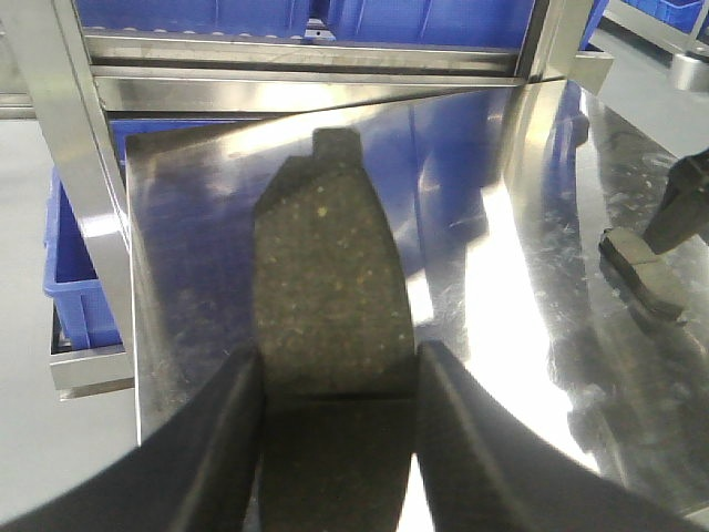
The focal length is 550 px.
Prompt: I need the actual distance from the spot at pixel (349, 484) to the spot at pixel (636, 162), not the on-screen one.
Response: 63.8 cm

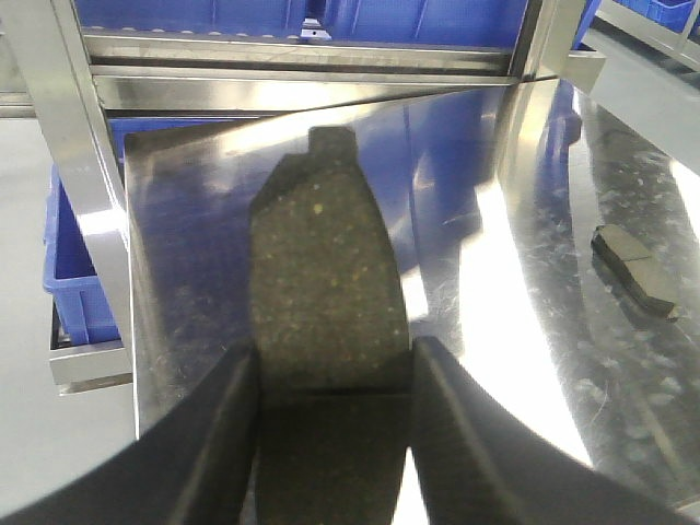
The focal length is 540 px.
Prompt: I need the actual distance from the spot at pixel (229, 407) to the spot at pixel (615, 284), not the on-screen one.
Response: 48.0 cm

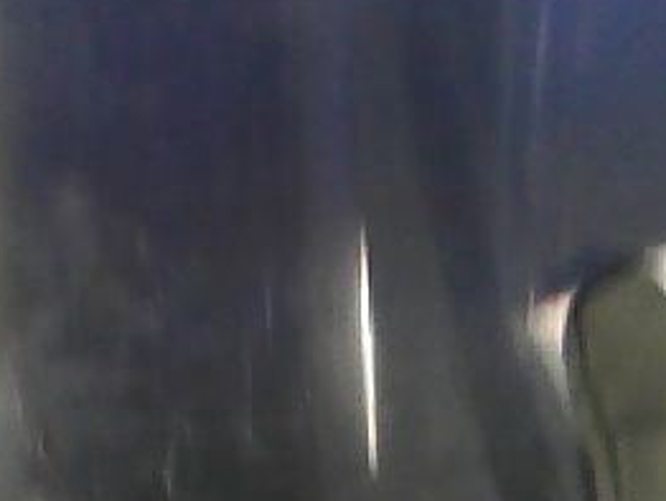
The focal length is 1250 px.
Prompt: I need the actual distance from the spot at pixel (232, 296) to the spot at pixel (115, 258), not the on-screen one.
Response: 3.6 cm

